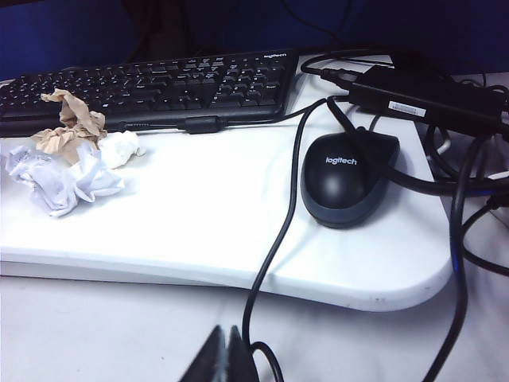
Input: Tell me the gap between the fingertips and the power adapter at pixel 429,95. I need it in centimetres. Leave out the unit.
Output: 31.2
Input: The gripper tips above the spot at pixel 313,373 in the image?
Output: yes
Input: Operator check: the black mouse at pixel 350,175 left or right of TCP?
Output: right
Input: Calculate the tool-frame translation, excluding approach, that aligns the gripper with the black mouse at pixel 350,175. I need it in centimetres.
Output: right: 6.3, down: 2.8
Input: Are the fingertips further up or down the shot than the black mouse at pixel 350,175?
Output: down
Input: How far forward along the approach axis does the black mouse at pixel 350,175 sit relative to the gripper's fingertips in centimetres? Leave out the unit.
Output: 13.5
